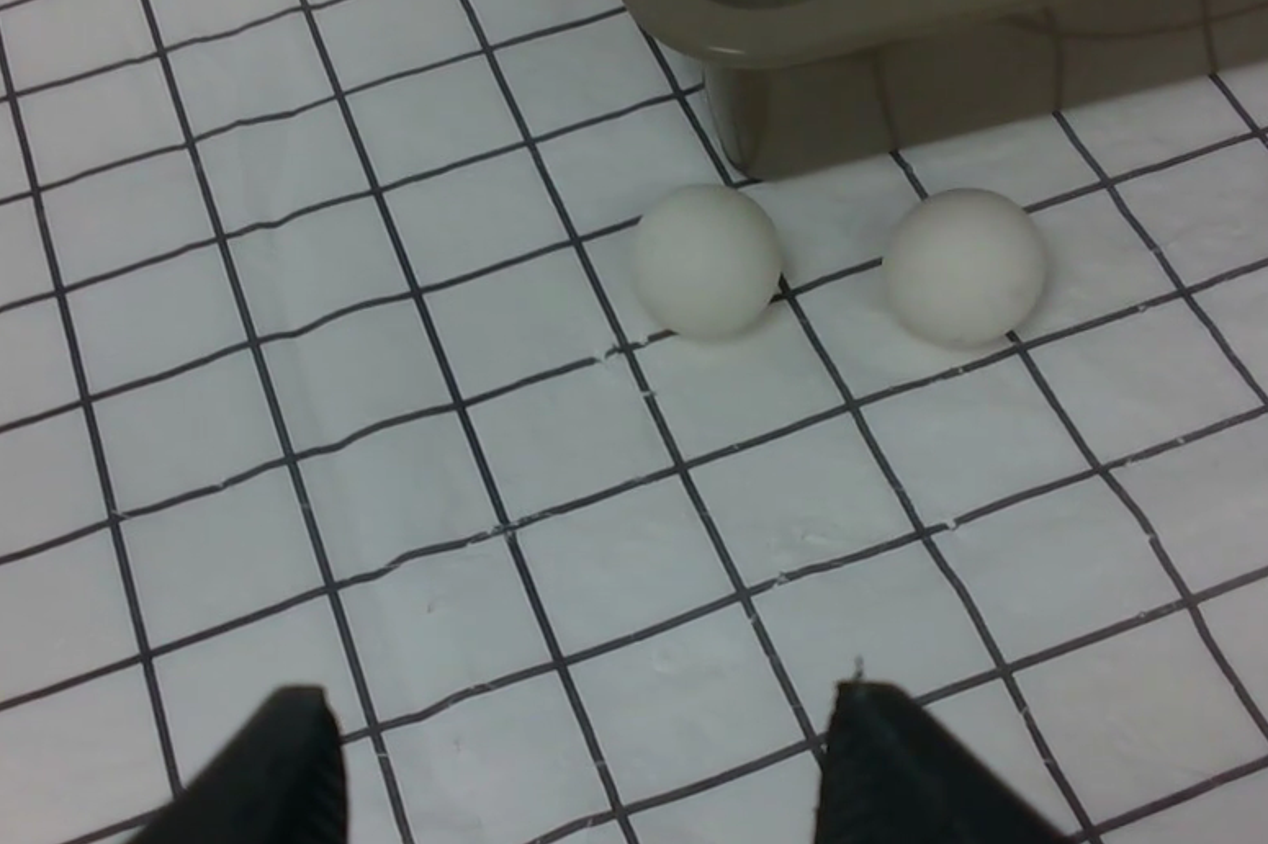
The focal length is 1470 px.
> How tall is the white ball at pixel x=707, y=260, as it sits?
35 mm
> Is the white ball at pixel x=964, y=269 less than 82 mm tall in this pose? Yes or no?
yes
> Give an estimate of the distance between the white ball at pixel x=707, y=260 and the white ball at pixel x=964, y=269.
65 mm
